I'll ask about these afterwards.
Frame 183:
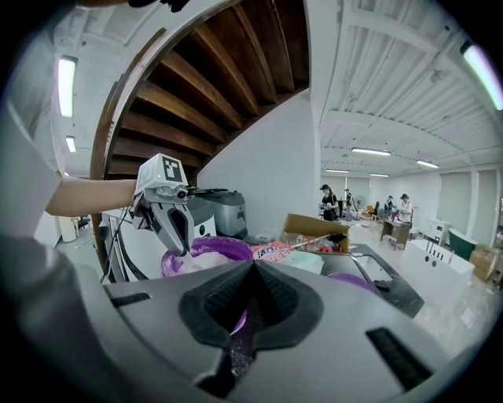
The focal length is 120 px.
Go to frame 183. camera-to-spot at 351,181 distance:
423.5 cm
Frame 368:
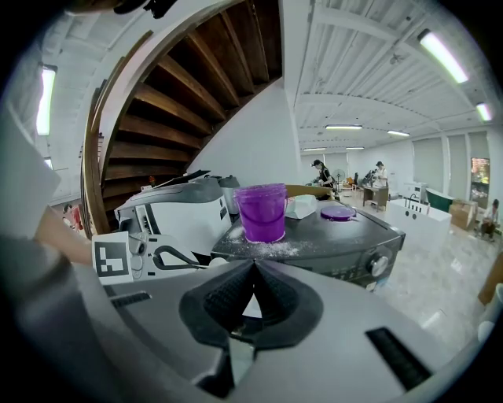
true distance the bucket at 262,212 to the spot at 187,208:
37.0 cm
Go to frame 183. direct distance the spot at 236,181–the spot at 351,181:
515.2 cm
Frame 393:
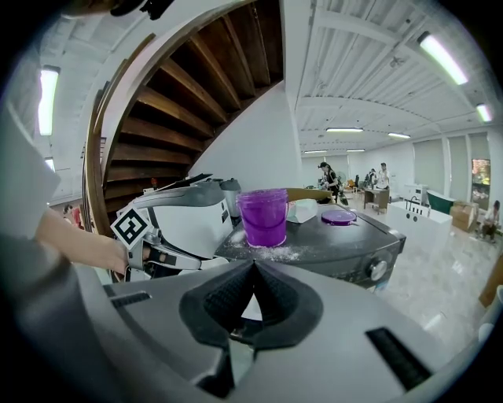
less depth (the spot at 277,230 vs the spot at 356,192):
the spot at 277,230
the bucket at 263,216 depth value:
32.8 cm
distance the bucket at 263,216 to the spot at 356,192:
655.2 cm
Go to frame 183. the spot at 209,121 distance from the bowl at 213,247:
140.5 cm
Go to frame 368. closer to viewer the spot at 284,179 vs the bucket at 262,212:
the bucket at 262,212
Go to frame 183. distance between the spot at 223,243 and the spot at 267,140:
145.2 cm
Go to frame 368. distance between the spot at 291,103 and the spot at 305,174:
371.3 cm
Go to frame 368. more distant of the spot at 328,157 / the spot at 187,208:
the spot at 328,157
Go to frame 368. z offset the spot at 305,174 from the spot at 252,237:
458.4 cm
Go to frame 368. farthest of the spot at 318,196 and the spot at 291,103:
the spot at 291,103
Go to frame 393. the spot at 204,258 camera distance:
54.7 cm
